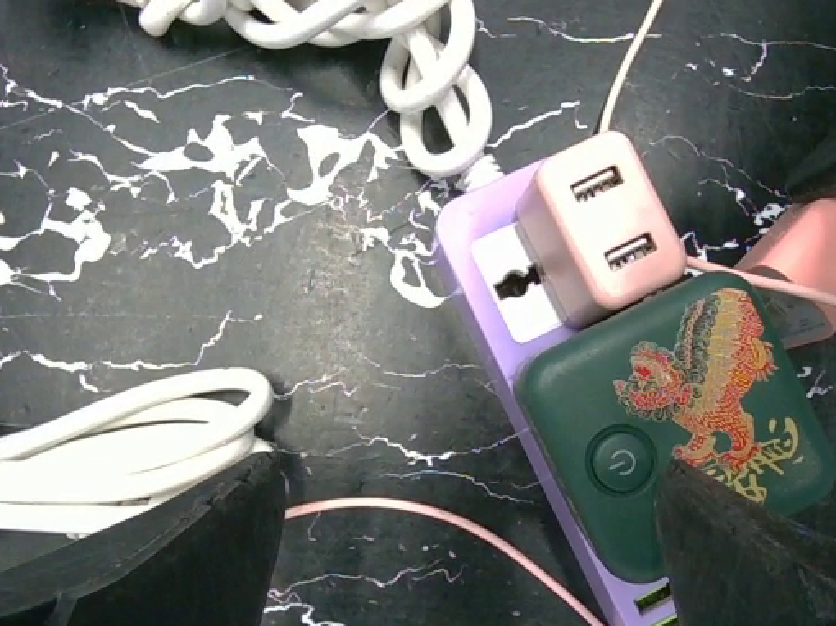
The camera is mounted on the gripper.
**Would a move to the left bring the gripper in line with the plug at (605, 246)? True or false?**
False.

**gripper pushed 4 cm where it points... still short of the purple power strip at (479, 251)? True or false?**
True.

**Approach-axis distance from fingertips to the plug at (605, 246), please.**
Roughly 51 mm.

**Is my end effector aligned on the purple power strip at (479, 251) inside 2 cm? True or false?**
True.

